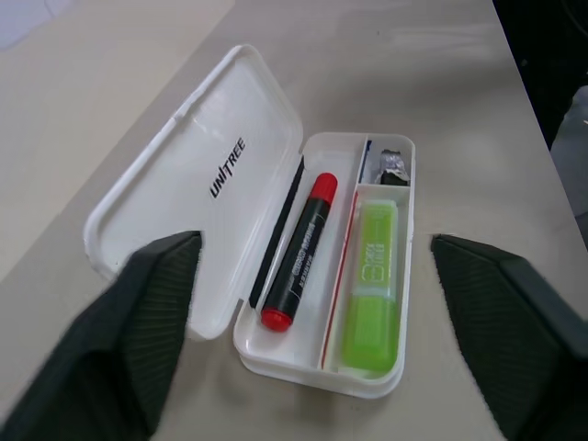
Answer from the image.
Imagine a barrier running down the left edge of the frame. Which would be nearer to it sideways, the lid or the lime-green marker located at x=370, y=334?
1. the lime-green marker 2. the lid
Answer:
2. the lid
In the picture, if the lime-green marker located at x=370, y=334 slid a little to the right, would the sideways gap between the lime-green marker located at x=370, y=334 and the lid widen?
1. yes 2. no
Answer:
1. yes
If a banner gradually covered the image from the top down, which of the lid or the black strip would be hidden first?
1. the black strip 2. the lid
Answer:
2. the lid
